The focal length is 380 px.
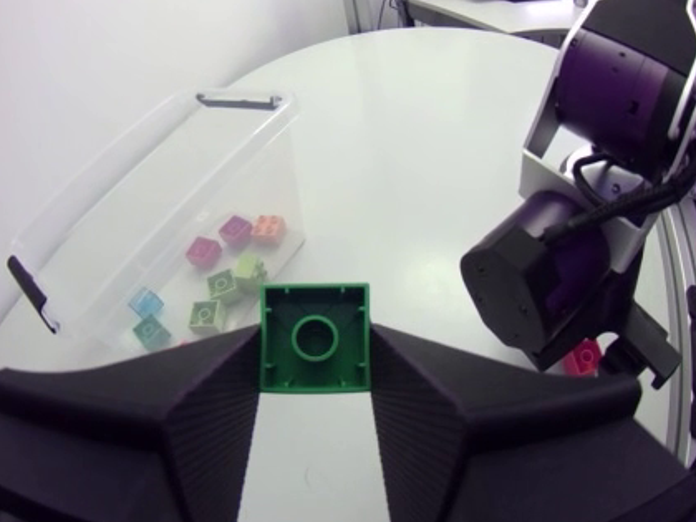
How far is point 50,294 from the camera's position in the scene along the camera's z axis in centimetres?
22.0

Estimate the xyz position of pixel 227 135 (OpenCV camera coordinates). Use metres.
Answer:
(-0.139, -0.147, 0.405)

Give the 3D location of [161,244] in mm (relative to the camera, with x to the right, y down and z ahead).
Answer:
(-123, -10, 227)

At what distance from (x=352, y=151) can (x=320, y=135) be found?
8.0cm

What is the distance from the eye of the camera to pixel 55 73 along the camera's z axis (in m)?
0.43

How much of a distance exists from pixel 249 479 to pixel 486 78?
0.75 m

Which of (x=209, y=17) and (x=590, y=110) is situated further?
(x=209, y=17)

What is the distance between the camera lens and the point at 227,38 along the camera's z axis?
0.78m

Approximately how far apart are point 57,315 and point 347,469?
0.25m

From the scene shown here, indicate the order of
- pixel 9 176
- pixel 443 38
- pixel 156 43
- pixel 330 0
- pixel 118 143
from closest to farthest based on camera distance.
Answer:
1. pixel 118 143
2. pixel 9 176
3. pixel 156 43
4. pixel 443 38
5. pixel 330 0

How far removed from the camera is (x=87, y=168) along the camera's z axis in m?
0.31

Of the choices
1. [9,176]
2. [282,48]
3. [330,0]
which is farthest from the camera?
[330,0]

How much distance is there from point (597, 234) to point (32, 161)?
0.71 meters

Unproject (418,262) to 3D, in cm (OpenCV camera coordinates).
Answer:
(7.6, 0.2, 39.9)

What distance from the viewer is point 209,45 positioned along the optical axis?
0.74 m

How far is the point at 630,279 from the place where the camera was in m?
0.19

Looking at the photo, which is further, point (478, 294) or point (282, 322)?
point (478, 294)

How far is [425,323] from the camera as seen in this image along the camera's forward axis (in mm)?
353

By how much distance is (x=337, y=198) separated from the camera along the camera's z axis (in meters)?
0.48

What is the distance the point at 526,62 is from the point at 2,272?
1.11m

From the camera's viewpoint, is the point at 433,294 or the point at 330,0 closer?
the point at 433,294

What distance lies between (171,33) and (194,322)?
26.22 inches

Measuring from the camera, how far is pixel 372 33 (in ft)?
2.97
